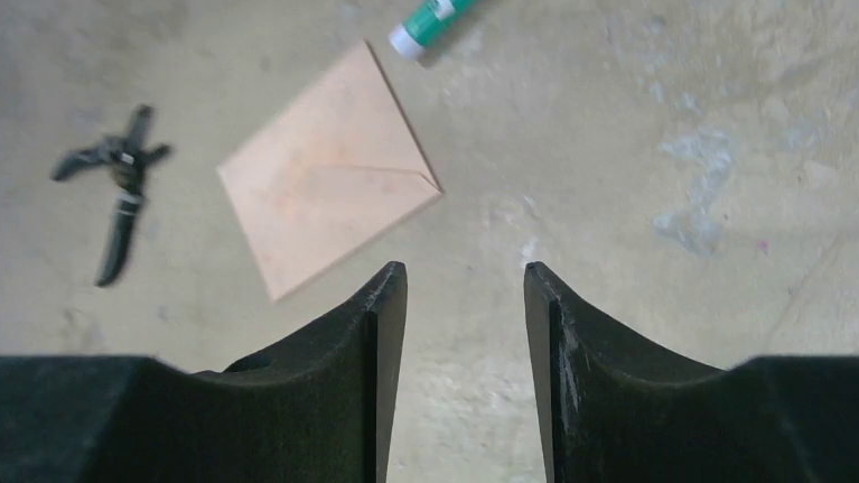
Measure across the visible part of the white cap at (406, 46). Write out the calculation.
True size ≈ 2.0 cm
Endpoints: (393, 31), (417, 57)
Size in pixels = √((417 − 393)² + (57 − 31)²) = 35 px
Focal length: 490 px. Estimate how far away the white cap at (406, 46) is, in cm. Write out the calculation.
Depth = focal length × true size / size in pixels = 490 × 2.0 / 35 = 28.0 cm
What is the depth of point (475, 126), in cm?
27.7
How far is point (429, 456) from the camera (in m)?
0.299
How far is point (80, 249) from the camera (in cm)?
47.0
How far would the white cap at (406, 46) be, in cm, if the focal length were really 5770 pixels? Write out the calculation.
Depth = focal length × true size / size in pixels = 5770 × 2.0 / 35 = 329.7 cm
